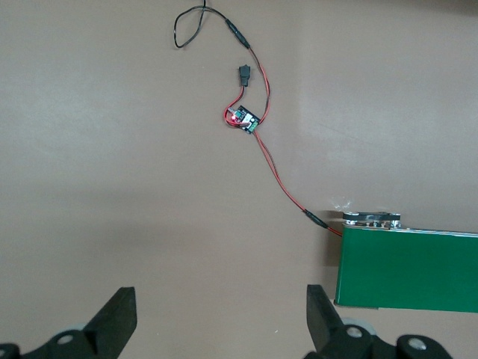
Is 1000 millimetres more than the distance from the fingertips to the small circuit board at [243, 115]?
Yes.
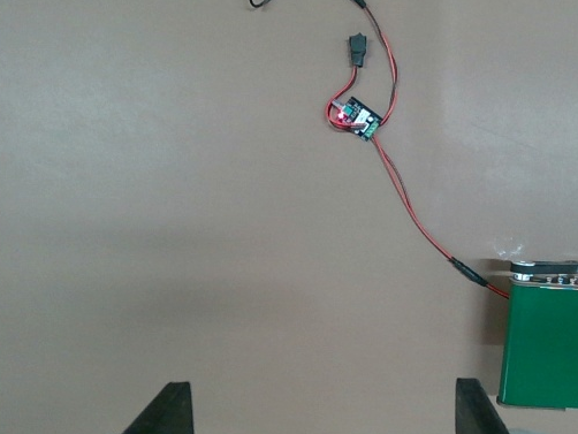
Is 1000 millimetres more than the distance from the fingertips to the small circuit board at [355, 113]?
Yes.
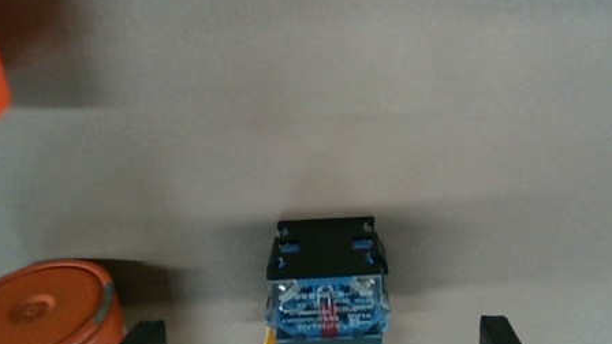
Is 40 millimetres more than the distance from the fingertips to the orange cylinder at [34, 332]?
No.
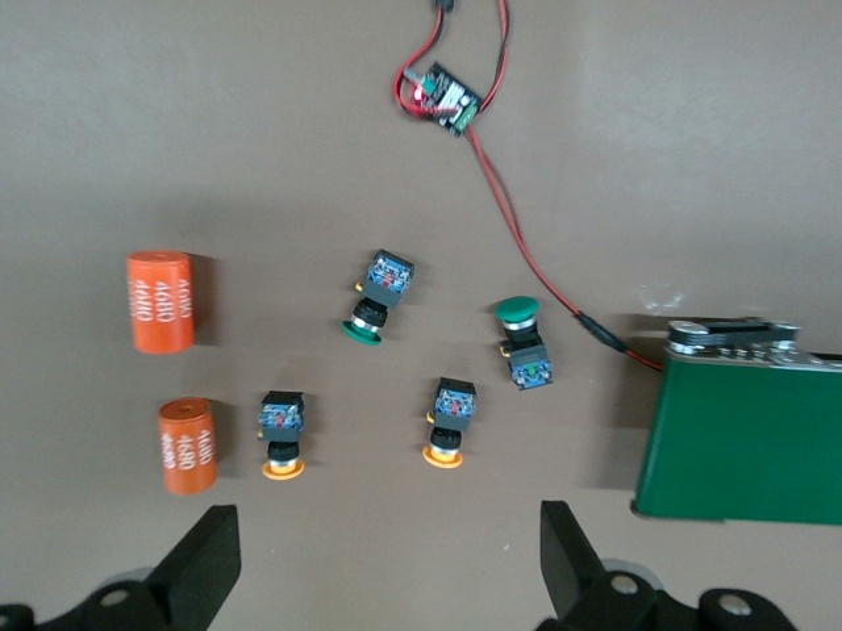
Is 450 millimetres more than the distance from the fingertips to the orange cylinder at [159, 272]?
Yes.
